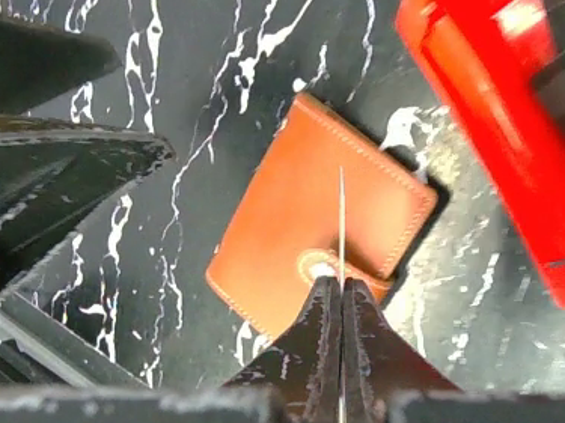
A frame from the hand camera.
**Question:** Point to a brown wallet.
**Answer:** 293,229

